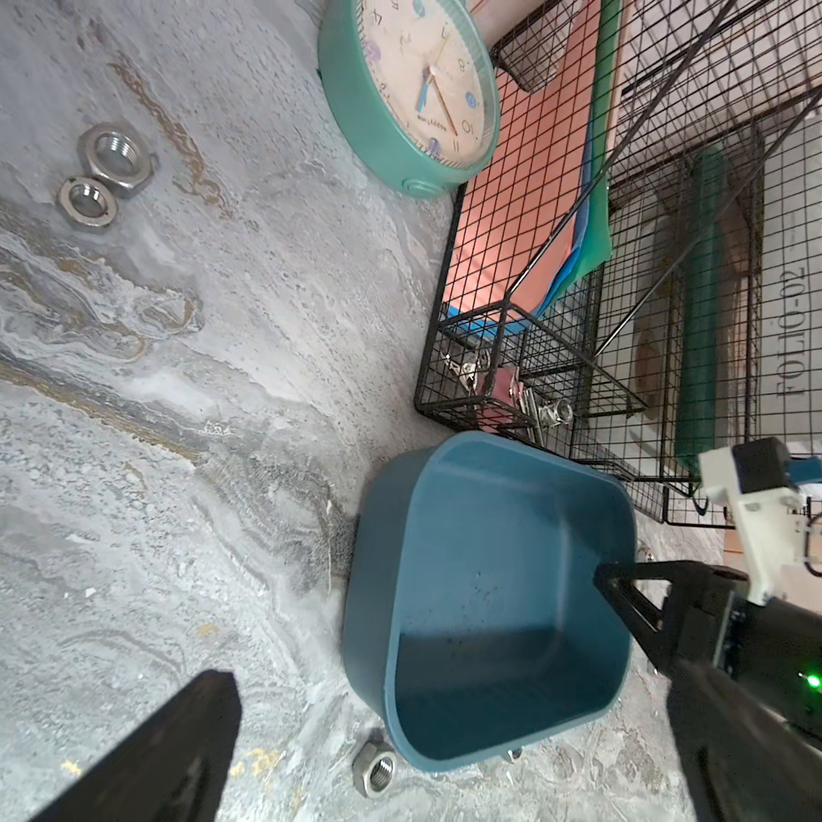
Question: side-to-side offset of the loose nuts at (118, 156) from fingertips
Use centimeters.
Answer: left by 14.4

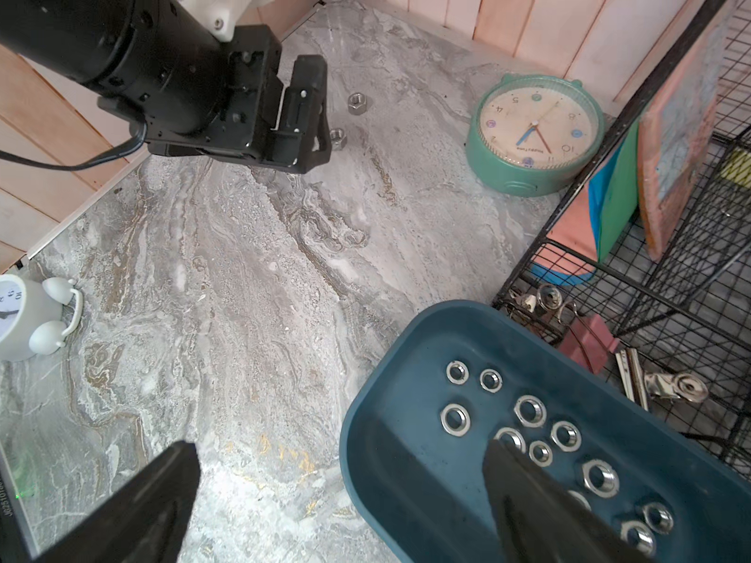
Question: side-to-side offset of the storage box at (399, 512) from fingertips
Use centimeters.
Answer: right by 4.2

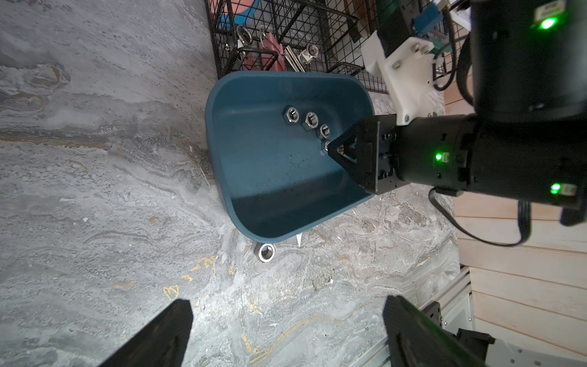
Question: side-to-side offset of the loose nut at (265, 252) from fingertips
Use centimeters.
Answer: left by 2.9

